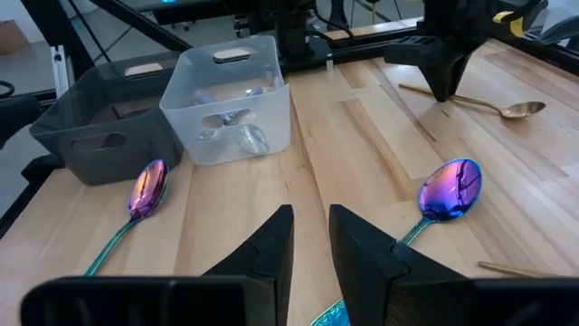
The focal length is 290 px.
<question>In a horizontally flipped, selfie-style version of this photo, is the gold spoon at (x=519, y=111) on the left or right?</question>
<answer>Left</answer>
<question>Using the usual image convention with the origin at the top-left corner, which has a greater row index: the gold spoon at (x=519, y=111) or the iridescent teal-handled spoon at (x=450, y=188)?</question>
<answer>The iridescent teal-handled spoon</answer>
